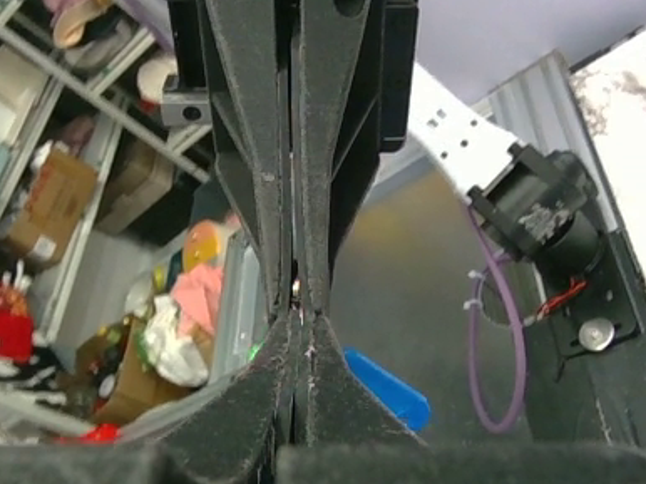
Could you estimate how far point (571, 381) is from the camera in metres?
0.557

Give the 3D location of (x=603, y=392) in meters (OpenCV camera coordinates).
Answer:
(0.230, 0.123, 0.533)

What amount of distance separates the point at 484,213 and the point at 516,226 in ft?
0.087

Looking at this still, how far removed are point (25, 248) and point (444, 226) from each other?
1835 mm

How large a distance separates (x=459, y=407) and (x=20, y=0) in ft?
7.371

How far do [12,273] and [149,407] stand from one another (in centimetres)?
61.1

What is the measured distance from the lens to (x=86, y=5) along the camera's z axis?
7.326 feet

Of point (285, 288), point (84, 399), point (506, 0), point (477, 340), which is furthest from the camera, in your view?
point (84, 399)

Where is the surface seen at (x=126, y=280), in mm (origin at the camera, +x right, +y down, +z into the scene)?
(-873, 171, 2933)

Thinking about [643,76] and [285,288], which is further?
[643,76]

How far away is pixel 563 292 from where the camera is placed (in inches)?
23.58

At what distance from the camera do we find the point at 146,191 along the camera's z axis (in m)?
2.859

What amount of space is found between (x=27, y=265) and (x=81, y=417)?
21.22 inches

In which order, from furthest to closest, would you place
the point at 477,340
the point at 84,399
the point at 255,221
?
the point at 84,399 → the point at 477,340 → the point at 255,221

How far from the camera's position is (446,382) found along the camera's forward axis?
65.0cm

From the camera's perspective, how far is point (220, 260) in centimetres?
225.3

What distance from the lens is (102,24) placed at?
2338 millimetres

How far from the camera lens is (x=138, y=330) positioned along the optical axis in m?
2.223

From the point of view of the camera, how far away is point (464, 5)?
74.4cm

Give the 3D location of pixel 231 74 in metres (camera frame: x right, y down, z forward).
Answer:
(-0.021, -0.039, 0.153)

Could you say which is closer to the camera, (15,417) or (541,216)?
(541,216)

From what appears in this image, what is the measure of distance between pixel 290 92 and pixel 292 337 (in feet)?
0.196

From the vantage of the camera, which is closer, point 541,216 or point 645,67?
point 541,216
